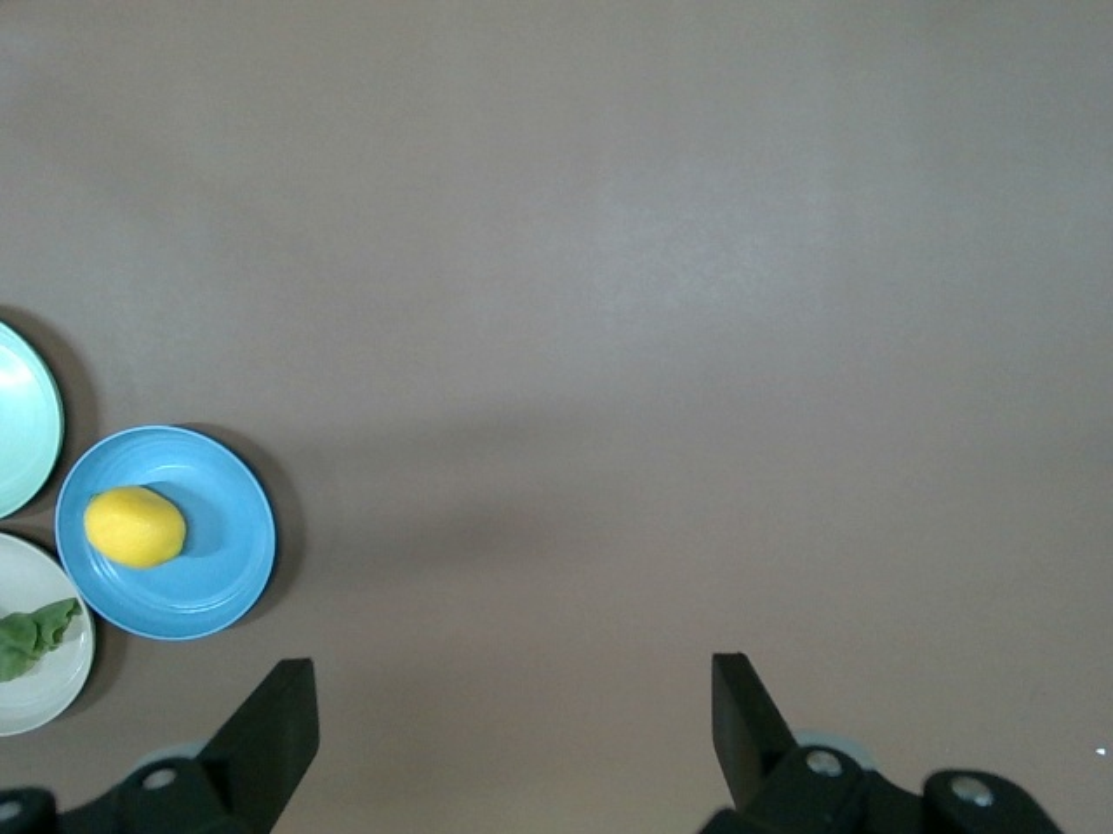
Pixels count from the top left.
(1) Roughly where is the lemon relative to the camera, in m? Use x forward, y right, z down for the axes and give x, y, z.
Solution: (0.553, -0.355, 0.088)
